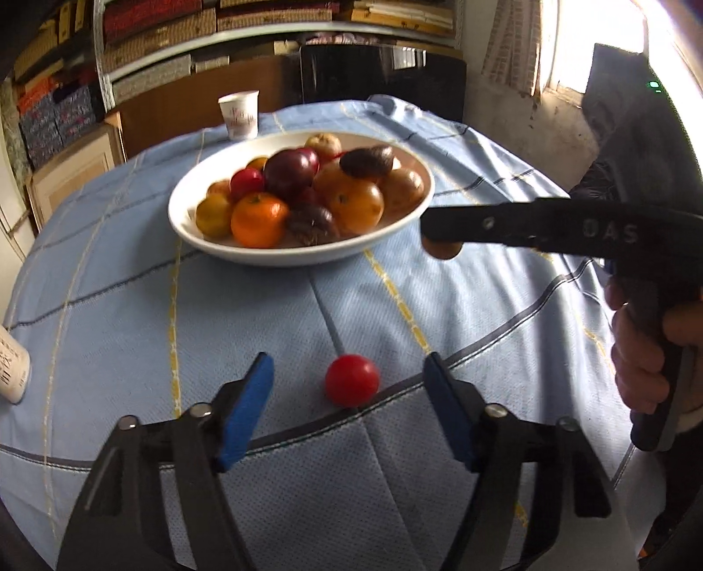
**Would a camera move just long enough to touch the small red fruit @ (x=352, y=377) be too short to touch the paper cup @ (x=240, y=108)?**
Yes

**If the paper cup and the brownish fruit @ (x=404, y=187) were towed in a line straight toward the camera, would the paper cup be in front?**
No

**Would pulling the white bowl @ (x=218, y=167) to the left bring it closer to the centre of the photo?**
No

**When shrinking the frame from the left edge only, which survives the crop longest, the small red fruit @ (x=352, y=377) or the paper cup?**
The small red fruit

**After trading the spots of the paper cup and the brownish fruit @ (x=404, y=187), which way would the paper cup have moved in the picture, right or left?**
Right

